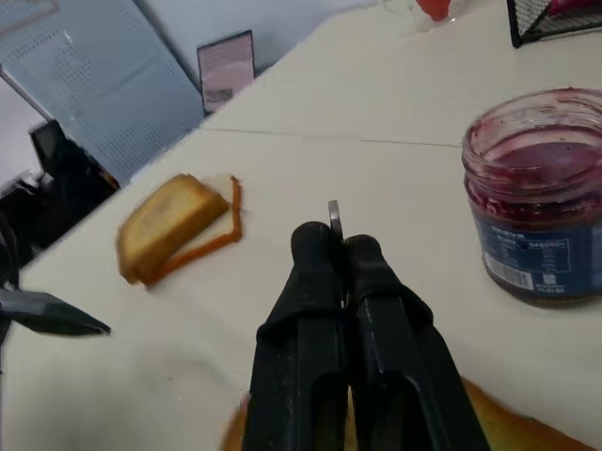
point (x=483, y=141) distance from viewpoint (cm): 15
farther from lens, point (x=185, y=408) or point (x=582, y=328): point (x=185, y=408)
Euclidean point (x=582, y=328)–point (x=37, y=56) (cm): 160
